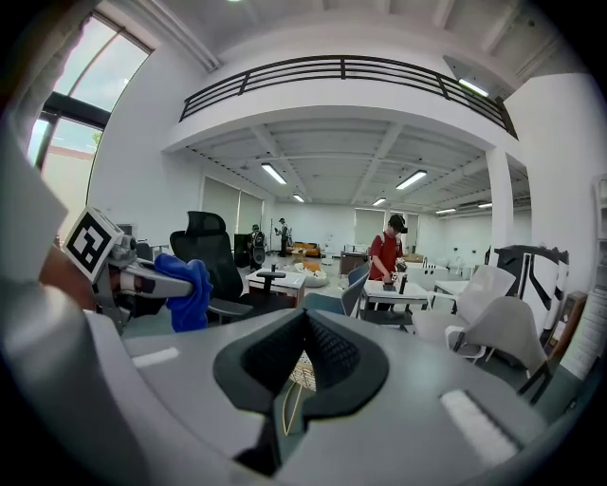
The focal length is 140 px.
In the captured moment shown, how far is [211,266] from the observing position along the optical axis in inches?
33.69

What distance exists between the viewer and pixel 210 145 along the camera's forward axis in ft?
7.488

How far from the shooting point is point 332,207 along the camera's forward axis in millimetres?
5115

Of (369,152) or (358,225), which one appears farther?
(358,225)

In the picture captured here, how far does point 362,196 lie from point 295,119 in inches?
156.15

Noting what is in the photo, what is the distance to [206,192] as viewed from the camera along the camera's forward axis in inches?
125.96

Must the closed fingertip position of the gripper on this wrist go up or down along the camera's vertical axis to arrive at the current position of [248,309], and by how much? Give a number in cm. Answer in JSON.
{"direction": "down", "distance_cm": 24.2}

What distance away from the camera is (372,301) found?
1.244 meters

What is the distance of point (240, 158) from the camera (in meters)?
2.914

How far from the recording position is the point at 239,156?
111.41 inches

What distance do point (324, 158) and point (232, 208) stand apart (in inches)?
127.58

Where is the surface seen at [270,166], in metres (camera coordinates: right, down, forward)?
(-0.677, -1.484, 2.651)

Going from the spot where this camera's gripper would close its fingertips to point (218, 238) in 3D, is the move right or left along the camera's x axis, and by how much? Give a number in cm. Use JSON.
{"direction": "left", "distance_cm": 65.2}

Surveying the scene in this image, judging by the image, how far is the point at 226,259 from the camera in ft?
3.323

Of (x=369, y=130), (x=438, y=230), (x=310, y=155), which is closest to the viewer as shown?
(x=369, y=130)

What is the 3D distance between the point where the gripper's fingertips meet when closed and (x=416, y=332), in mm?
1140

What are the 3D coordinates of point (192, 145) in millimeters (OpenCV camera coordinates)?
(-2325, -1962, 2186)

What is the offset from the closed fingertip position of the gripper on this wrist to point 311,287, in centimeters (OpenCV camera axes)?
(16.5, 100.7, 306.5)

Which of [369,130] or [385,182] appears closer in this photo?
[369,130]

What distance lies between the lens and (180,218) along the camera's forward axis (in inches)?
101.54

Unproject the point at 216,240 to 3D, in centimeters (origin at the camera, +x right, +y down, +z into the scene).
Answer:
(-66.0, 0.0, 98.0)

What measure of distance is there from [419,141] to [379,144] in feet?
2.175

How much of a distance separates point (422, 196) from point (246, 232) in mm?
6479

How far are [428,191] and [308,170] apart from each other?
370.1 cm

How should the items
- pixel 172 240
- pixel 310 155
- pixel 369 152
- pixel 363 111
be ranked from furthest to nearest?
pixel 310 155 → pixel 369 152 → pixel 363 111 → pixel 172 240

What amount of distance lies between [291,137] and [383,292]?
2.612 meters

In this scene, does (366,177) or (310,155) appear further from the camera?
(366,177)
